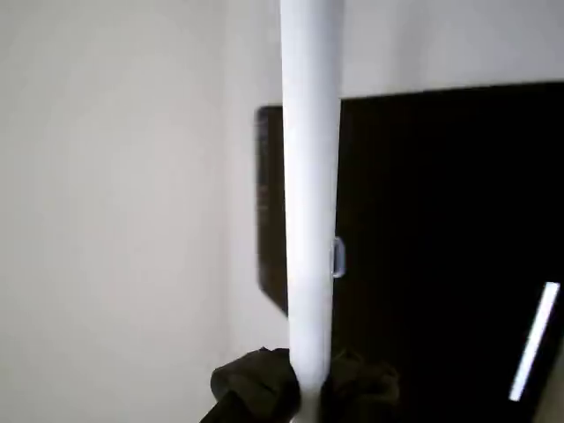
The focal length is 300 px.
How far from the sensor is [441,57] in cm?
15.5

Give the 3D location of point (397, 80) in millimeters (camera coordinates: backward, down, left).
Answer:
(-179, -88, -82)

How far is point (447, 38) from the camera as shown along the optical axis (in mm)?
151

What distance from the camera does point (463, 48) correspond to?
145mm

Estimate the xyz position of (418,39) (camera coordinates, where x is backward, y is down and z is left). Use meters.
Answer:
(-0.164, -0.103, -0.086)

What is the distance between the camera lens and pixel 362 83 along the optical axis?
0.657 ft

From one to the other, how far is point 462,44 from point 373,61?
5.5 centimetres

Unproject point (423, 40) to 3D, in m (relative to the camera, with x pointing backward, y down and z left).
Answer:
(-0.162, -0.101, -0.088)

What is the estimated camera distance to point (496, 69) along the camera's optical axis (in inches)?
5.29

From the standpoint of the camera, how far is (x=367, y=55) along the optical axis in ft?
0.639

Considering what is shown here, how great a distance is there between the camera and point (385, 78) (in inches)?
7.31

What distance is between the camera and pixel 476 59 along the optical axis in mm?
141

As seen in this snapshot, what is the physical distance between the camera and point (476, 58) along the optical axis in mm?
141

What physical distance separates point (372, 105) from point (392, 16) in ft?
0.161

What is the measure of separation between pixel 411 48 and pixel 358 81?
39 mm

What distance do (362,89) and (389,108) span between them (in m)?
0.039
